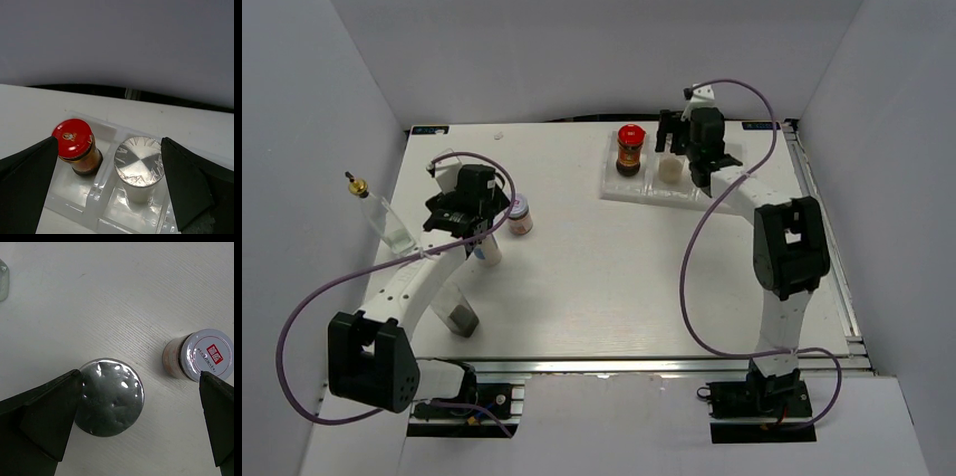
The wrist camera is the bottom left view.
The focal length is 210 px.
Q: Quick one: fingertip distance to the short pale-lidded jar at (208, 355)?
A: 103mm
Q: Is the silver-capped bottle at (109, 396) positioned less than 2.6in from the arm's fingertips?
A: yep
